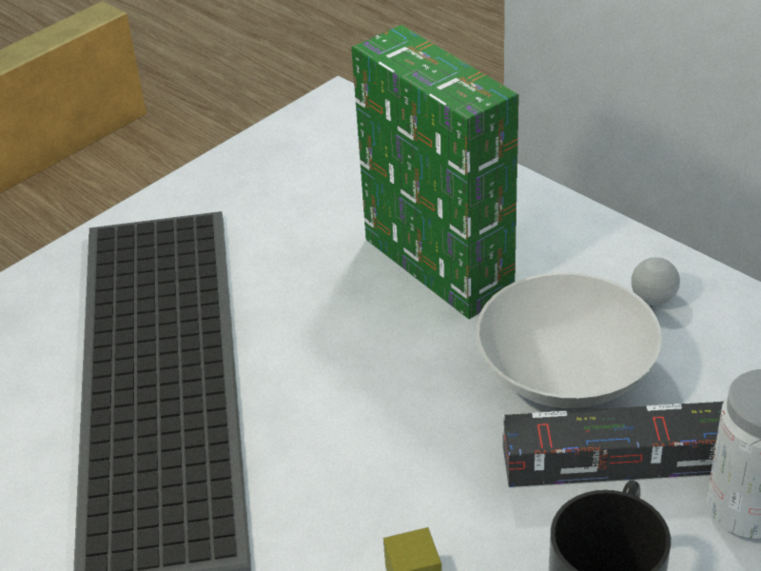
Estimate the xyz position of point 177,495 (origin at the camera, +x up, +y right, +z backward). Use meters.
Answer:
(-0.162, -0.157, -1.025)

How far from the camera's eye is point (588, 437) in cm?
102.0

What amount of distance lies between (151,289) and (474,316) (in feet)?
0.965

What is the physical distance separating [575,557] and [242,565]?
0.797ft

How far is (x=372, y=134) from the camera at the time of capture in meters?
1.176

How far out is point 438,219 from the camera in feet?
3.769

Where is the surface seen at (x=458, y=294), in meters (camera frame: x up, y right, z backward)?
(-0.008, 0.069, -1.177)

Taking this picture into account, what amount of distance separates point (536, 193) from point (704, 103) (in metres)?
0.341

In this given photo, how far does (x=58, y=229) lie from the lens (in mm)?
2834

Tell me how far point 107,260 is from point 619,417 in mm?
507

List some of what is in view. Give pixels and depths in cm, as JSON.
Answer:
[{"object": "ball", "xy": [655, 281], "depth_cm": 115.7}]

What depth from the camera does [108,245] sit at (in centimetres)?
126.4

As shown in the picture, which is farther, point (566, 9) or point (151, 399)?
point (566, 9)

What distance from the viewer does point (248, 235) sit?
4.238 feet

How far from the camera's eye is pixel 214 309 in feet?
3.891

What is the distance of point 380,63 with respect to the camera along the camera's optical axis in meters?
1.114

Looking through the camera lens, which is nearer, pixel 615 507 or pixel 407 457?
pixel 615 507

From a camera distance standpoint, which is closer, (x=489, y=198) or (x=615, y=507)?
(x=615, y=507)
